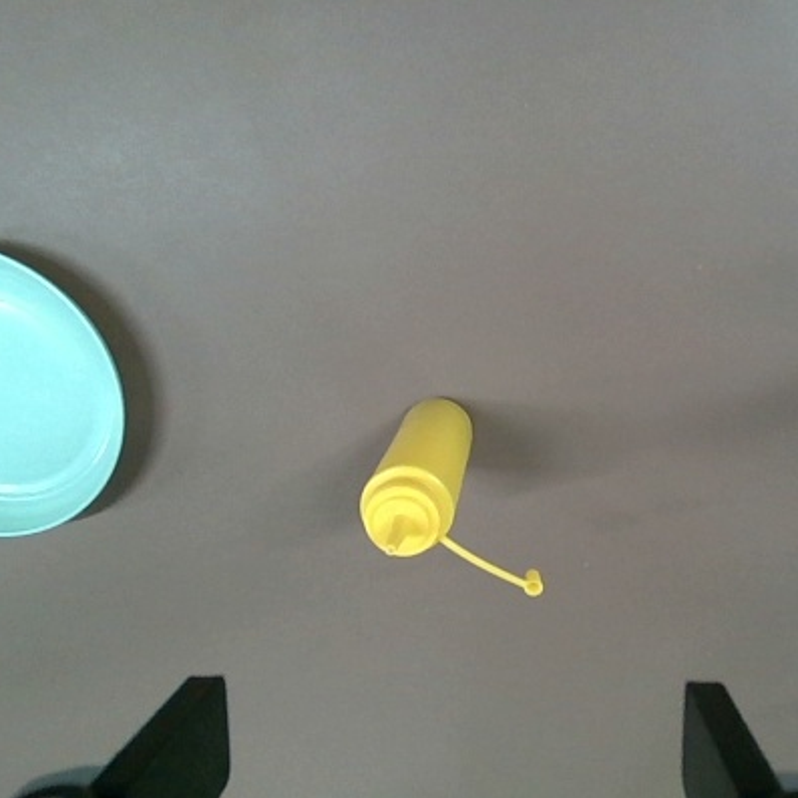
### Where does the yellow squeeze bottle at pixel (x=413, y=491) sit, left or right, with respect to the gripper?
Left, as far as I can tell.

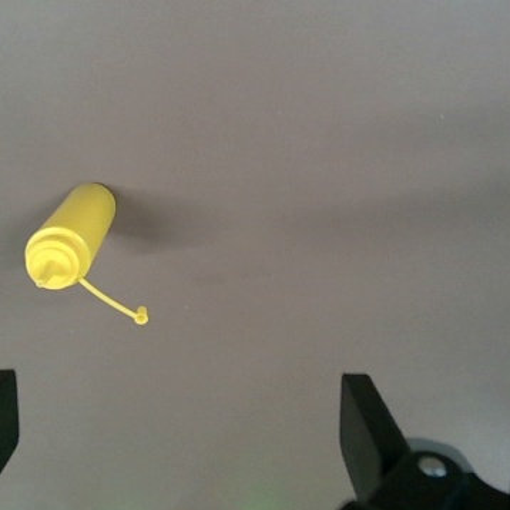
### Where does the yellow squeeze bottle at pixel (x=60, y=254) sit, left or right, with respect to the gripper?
Left, as far as I can tell.

